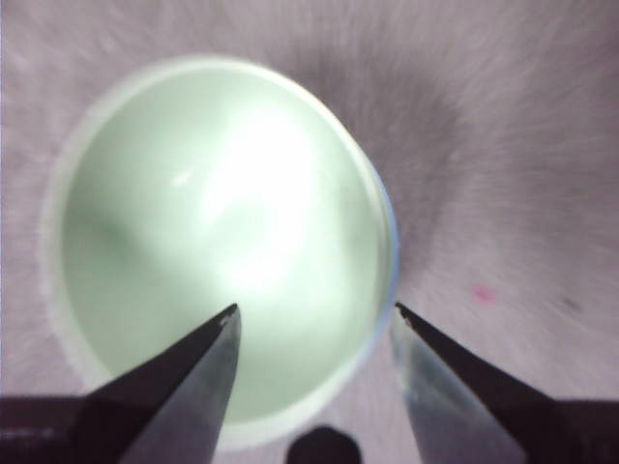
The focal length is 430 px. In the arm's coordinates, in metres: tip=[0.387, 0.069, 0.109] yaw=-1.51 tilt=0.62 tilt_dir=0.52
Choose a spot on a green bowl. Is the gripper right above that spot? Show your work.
Green bowl: at (211, 188)
Spot straight below the gripper: (345, 313)
Error right in the image ~ -0.075 m
Error up in the image ~ 0.062 m
Image right, in the arm's axes = (cos(yaw), sin(yaw)) = (cos(-1.51), sin(-1.51)) = (0.061, -0.998)
Image up, in the arm's axes = (-sin(yaw), cos(yaw)) = (0.998, 0.061)
Move = error right * image right + error up * image up = -0.075 * (0.061, -0.998) + 0.062 * (0.998, 0.061) = (0.057, 0.079) m
New position = tip + move = (0.387, 0.069) + (0.057, 0.079) = (0.444, 0.148) m
Distance to move = sqrt(0.057**2 + 0.079**2) = 0.097 m
Lined up (within 0.02 m)? 0.097 >= 0.02, so no
